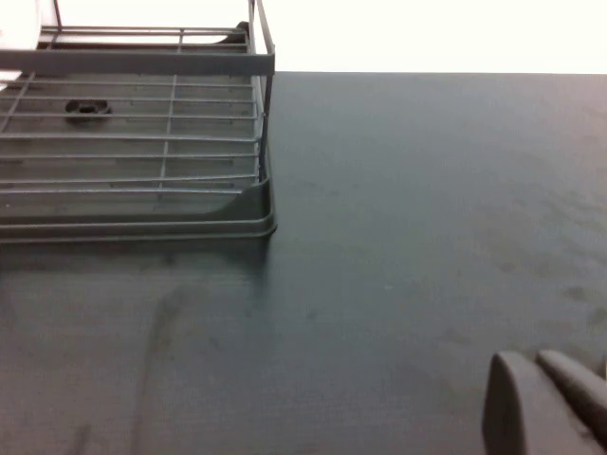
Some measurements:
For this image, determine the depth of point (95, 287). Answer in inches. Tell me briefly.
Close to 13.9 in.
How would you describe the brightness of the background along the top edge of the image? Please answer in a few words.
Very bright and overexposed.
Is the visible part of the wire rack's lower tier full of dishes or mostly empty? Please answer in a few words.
Mostly empty.
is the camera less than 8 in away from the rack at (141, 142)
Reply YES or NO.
NO.
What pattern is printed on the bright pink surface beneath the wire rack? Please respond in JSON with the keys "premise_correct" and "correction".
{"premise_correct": false, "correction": "The surface beneath the wire rack is dark grey rather than bright pink, and it has no printed pattern."}
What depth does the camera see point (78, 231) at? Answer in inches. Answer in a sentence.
Its depth is about 15.3 in.
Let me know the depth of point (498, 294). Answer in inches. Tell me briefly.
Estimated at 15.1 in.
